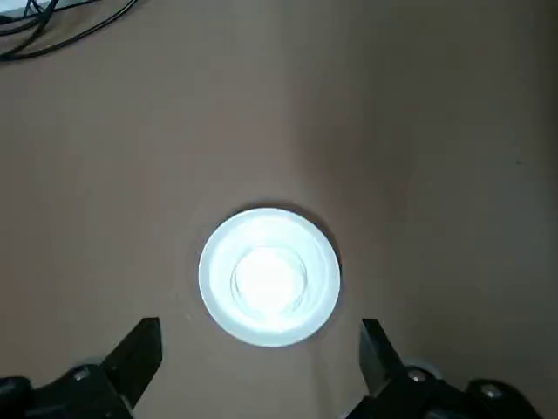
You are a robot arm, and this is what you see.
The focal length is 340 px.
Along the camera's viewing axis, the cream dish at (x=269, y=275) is 45 cm out.
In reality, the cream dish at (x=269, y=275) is 18 cm wide.
